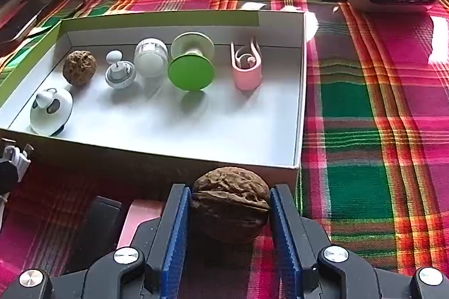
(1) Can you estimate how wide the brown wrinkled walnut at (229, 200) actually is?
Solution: 0.028 m
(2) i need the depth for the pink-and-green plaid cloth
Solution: 0.172 m
